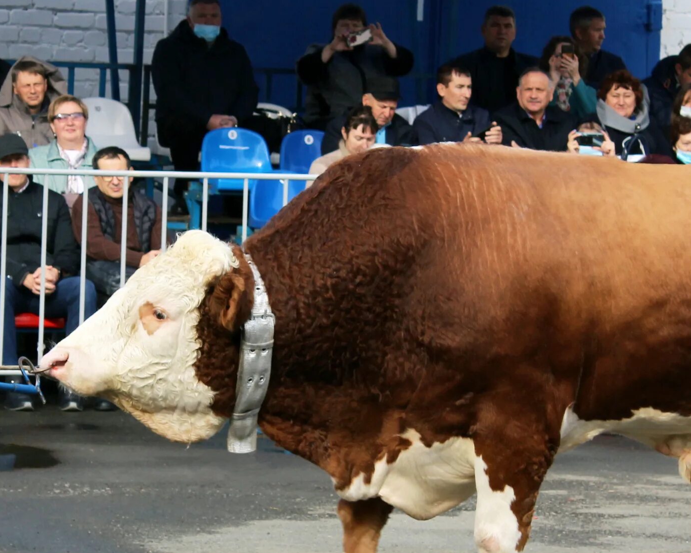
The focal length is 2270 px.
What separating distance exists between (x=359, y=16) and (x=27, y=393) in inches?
179

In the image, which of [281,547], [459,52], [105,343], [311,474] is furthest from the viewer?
[459,52]

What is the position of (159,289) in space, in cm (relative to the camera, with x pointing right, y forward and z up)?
(-52, 637, -4)

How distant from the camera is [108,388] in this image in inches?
252

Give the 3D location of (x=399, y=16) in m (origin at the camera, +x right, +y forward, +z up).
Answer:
(0.42, 17.55, 2.00)

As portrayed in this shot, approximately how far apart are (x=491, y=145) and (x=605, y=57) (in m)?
8.59

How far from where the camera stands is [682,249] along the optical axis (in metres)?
6.58

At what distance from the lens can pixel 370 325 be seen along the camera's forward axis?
645 cm

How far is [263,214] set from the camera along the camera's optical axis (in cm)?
1220

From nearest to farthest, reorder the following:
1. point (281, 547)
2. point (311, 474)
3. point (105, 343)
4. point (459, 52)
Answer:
point (105, 343), point (281, 547), point (311, 474), point (459, 52)

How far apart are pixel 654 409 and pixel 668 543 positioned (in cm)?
198

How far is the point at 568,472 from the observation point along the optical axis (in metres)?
10.3

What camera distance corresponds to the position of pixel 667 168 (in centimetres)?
682

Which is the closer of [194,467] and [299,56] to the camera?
[194,467]

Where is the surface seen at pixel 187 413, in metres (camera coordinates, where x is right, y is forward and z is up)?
(-0.45, 6.46, -0.39)

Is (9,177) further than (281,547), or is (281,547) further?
(9,177)

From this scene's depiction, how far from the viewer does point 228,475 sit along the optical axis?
10.0 metres

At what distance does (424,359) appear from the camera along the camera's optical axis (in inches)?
253

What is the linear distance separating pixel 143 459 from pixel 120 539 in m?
1.91

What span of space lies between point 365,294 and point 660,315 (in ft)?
2.82

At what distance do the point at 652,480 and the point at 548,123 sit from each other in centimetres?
400

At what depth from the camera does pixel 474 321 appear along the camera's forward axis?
21.0 feet

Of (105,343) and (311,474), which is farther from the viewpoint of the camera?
(311,474)
